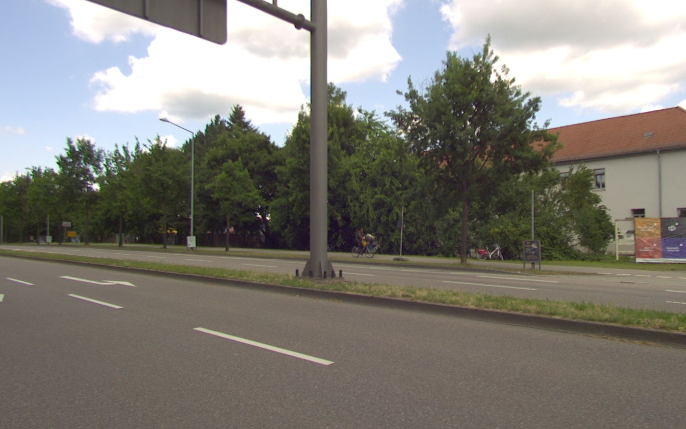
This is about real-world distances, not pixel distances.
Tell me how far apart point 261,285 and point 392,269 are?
32.4 feet

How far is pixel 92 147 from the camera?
57.1m

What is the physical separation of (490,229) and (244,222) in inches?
928

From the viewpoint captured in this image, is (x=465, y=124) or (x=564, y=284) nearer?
(x=564, y=284)

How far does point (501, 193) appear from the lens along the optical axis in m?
21.7

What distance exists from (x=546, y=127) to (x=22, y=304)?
19.1 metres

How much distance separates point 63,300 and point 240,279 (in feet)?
12.2

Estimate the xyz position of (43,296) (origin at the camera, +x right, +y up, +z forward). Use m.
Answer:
(-6.66, -1.79, 10.88)

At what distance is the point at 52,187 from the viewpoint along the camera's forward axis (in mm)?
54694

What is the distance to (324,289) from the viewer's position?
9686 millimetres

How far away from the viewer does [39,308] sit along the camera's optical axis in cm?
930

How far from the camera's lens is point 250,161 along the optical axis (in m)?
46.3

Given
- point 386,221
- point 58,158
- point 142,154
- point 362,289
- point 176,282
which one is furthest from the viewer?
point 58,158

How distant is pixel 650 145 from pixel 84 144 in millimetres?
58429

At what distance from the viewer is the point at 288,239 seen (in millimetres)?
43809

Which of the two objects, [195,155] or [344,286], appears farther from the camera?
[195,155]

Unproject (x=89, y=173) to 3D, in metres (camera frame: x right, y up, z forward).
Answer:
(-28.76, 4.52, 55.22)

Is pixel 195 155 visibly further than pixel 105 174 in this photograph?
Yes

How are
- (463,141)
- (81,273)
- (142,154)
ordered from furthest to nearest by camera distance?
(142,154) → (463,141) → (81,273)

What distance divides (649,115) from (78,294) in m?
46.2

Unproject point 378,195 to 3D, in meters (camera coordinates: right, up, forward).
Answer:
(2.58, 1.33, 33.93)

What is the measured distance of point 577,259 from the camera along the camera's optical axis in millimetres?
26535

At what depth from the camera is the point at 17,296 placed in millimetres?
11055
